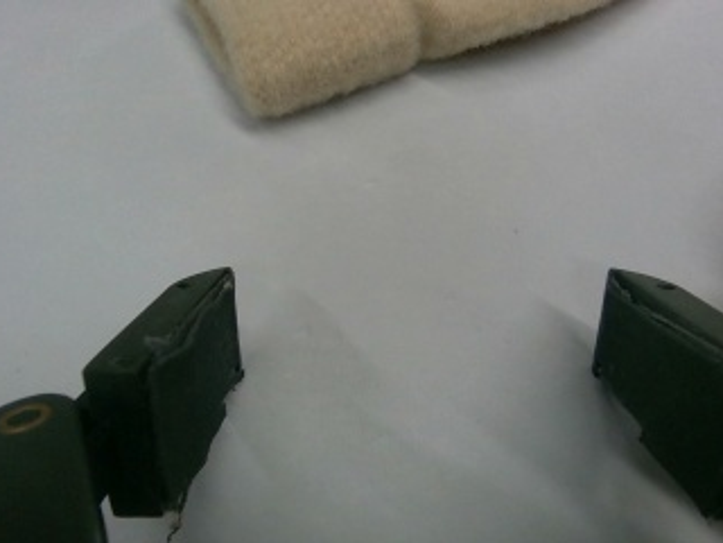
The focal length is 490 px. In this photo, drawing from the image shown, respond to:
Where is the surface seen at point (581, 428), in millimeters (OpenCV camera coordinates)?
(45, 32, 99)

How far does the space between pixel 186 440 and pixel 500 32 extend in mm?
130

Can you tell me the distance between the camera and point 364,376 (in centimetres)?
10.4

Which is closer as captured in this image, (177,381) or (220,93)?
(177,381)

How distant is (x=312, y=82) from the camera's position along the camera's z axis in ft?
0.424

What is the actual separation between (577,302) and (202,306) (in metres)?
0.081

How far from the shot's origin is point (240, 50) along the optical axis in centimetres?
12.6

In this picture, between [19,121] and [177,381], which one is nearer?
[177,381]

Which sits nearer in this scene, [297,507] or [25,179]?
[297,507]

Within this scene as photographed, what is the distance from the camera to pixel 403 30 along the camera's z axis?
0.432 feet

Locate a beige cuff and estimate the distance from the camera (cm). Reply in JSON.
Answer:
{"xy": [351, 53], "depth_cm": 12.9}

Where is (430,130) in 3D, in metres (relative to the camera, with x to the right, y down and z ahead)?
(0.019, -0.039, 0.135)

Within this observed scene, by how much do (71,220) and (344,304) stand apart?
0.073m

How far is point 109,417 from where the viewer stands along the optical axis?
2.49 inches

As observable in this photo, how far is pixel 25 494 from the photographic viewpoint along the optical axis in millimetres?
50

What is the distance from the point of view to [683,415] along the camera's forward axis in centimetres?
6.9

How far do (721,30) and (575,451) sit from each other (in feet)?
0.483

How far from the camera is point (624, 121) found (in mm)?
136
